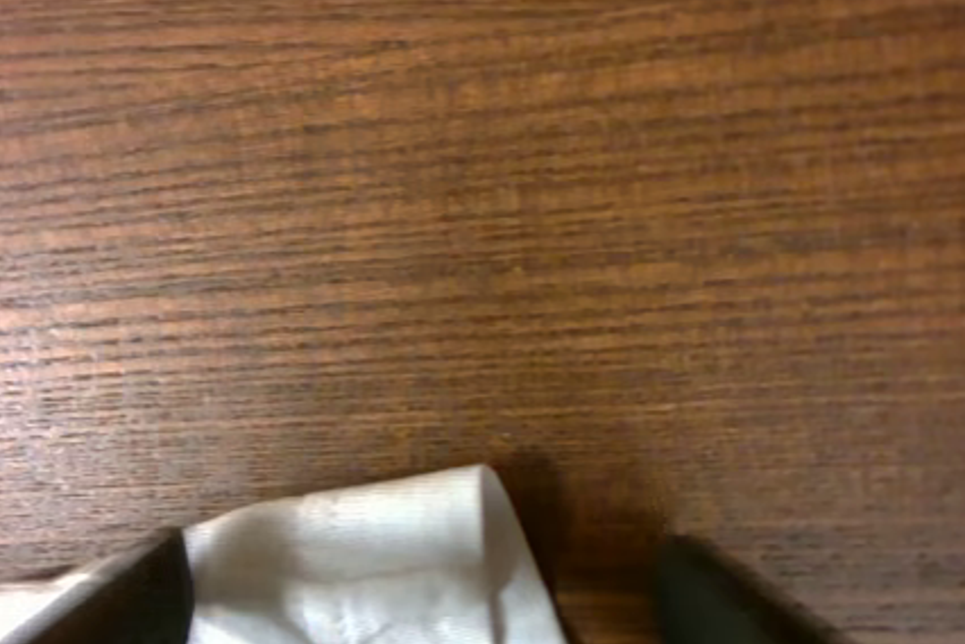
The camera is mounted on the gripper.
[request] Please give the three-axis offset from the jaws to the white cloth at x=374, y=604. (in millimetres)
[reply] 9 mm to the left / 10 mm down / 3 mm forward
